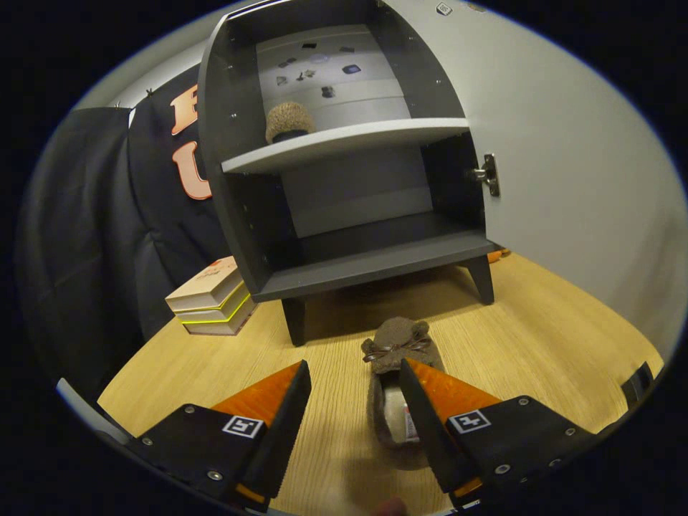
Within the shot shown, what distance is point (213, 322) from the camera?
1.325 feet

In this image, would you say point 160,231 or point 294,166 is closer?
point 294,166

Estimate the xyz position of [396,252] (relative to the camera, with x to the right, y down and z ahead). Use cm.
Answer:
(7.2, -0.9, 31.7)

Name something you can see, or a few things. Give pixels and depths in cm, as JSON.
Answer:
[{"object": "dark grey shoe cabinet", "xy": [344, 265], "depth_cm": 31.6}, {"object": "metal hinge", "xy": [489, 174], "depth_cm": 23.1}]

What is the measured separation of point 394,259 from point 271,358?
0.255 metres

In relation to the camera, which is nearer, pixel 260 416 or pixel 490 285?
pixel 260 416

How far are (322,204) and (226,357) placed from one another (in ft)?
1.372

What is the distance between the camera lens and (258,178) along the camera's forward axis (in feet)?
1.186

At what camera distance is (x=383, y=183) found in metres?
0.508

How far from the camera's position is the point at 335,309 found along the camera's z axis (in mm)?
426

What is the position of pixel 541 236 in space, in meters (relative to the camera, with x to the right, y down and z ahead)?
(0.192, -0.027, 0.169)

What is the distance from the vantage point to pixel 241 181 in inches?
11.61

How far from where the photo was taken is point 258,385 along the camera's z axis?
10.6cm

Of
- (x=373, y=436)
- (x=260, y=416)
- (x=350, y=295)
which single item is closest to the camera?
(x=260, y=416)

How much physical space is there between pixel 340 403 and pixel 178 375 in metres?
0.328

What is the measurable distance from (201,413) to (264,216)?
0.346 m

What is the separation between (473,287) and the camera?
1.233ft

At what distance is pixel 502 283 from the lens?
357 mm
